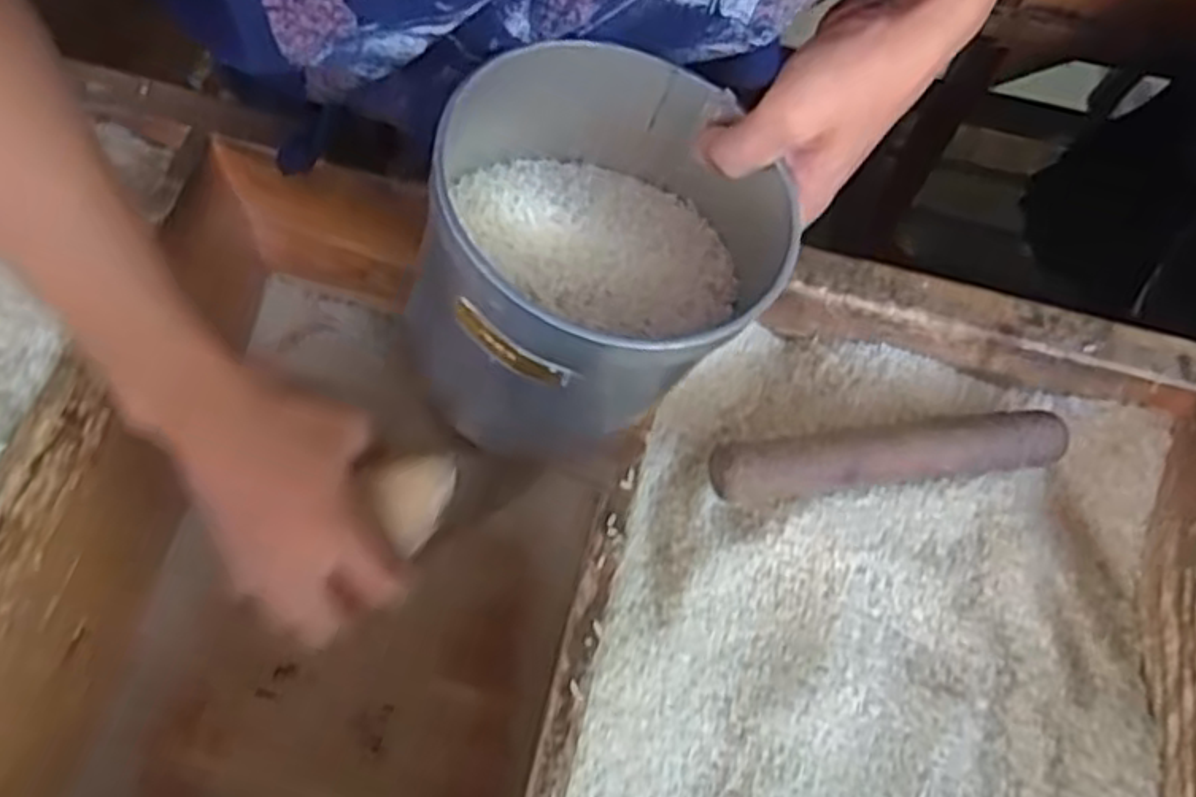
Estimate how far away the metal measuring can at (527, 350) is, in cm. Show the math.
Opposite edges: (564, 42), (564, 458)
Physical size ≈ 18.6 cm
Size in the image = 458 − 42 = 416 px
Focal length ≈ 960 px
Distance from the camera = focal length × physical size / size in the image = 960 × 18.6 / 416 = 42.9 cm
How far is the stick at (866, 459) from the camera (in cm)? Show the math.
Opposite edges: (709, 482), (1068, 438)
Physical size ≈ 19.8 cm
Size in the image = √((1068 − 709)² + (482 − 438)²) = 362 px
Distance from the camera = focal length × physical size / size in the image = 960 × 19.8 / 362 = 52.5 cm
